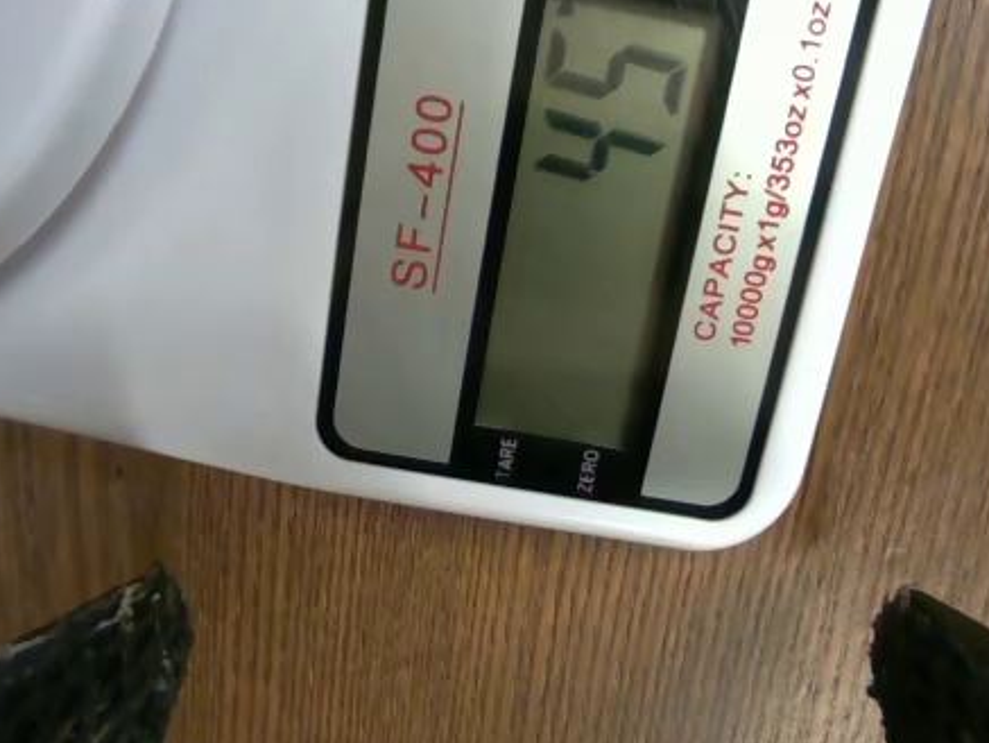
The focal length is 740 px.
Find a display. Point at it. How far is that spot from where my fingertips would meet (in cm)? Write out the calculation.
Where the fingertips would meet: at (537, 624), depth ≈ 9.5 cm
Display: at (625, 48), depth ≈ 8.3 cm
Ahead = object depth - fingertip depth = 8.3 - 9.5 = -1.2 cm
Right of the fingertips ≈ 1.0 cm
Down from the fingertips ≈ -7.0 cm
Distance = sqrt(ahead^2 + right^2 + down^2) = sqrt((-1.2)^2 + 1.0^2 + (-7.0)^2) = 7.2 cm
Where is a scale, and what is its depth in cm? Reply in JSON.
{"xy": [385, 227], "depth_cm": 8.7}
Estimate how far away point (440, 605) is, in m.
0.121
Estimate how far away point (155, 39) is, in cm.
8.0
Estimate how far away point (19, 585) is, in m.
0.130
